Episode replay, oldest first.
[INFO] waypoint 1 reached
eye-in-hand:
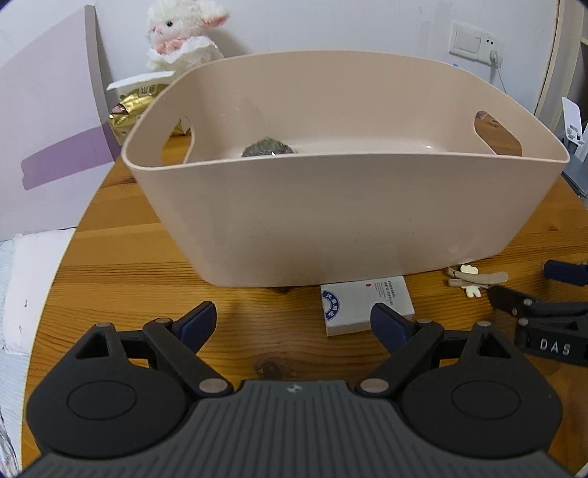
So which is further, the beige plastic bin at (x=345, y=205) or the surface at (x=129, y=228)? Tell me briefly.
The surface at (x=129, y=228), I'd say.

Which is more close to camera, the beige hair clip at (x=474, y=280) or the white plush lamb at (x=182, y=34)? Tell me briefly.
The nearer one is the beige hair clip.

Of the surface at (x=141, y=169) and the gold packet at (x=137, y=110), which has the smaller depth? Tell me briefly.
The surface at (x=141, y=169) is closer.

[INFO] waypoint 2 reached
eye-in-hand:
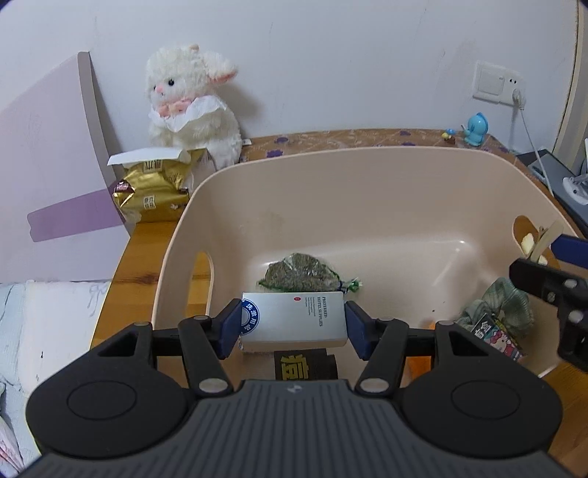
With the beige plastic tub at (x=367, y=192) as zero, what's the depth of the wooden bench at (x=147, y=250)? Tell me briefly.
8.2 centimetres more distance.

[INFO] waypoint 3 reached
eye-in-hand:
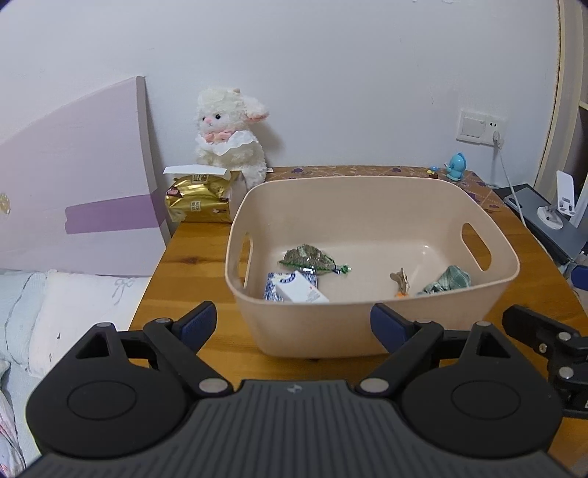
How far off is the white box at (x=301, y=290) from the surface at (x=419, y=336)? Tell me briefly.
approx 21.5 centimetres

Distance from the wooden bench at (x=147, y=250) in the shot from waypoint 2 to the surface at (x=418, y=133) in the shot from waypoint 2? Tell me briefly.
I get 53.0 centimetres.

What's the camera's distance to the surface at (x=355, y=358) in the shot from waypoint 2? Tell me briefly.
Around 21.2 centimetres.

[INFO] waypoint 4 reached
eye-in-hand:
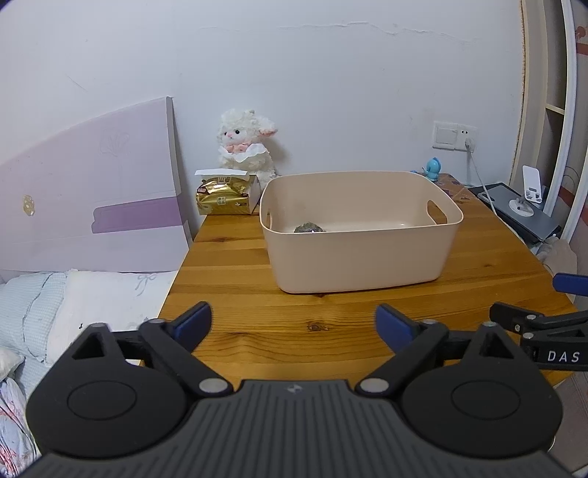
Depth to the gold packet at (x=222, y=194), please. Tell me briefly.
61.0 centimetres.

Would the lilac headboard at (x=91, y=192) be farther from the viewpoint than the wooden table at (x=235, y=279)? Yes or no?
yes

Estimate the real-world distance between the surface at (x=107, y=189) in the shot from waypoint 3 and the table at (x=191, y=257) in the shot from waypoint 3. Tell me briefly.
They're about 39.3 centimetres apart.

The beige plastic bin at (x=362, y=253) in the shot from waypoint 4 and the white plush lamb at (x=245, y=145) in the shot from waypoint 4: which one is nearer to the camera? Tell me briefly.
Should be the beige plastic bin.

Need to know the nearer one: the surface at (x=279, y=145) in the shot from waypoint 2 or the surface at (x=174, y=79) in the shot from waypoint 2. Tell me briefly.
The surface at (x=174, y=79) in the shot from waypoint 2 is closer to the camera.

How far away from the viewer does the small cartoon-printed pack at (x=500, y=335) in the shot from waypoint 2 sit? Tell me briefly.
15.9 centimetres, roughly.

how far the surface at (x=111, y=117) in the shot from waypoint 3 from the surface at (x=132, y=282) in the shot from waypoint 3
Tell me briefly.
Roughly 46.8 centimetres.

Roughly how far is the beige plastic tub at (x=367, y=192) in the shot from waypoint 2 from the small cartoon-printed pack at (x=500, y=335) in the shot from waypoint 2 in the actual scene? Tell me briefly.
Estimated: 17.3 centimetres.

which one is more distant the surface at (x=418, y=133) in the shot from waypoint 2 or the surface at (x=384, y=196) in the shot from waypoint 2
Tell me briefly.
I think the surface at (x=418, y=133) in the shot from waypoint 2.

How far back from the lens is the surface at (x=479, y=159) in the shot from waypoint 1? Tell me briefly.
I'd say 9.8 centimetres.

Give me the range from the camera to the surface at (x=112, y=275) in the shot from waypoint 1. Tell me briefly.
20.9 centimetres from the camera.

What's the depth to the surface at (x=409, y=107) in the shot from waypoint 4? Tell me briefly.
69.2 centimetres, roughly.

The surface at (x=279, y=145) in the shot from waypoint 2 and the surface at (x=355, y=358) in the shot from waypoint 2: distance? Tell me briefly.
approx 39.2 centimetres

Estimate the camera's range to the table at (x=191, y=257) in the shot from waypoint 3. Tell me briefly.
The camera is 42.2 centimetres from the table at (x=191, y=257) in the shot from waypoint 3.

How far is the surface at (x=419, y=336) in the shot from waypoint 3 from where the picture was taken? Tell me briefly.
Roughly 8.5 centimetres from the viewpoint.

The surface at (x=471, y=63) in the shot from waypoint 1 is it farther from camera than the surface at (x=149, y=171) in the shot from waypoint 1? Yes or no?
yes

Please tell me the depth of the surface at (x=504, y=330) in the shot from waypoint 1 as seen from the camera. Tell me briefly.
That's 15.9 centimetres.

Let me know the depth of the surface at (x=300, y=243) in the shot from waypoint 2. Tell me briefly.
About 28.1 centimetres from the camera.

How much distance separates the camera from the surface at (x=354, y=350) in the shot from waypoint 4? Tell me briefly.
Somewhere near 31.7 centimetres.

